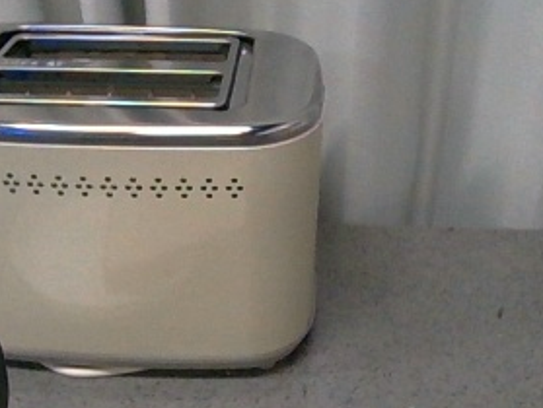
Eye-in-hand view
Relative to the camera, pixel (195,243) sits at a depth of 0.428 m.
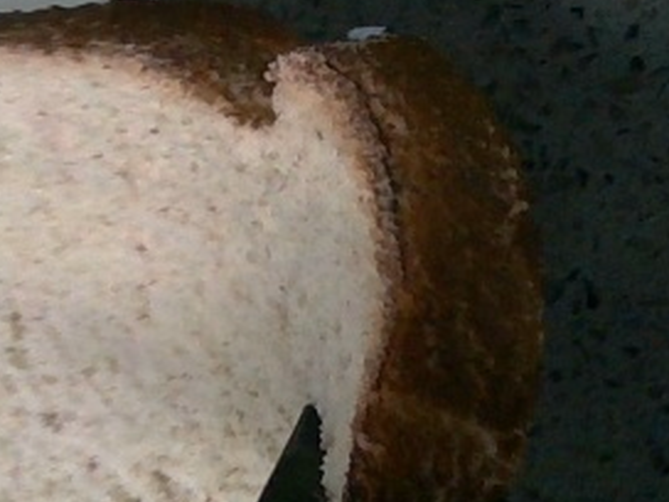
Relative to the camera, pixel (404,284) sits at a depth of 0.074 m.
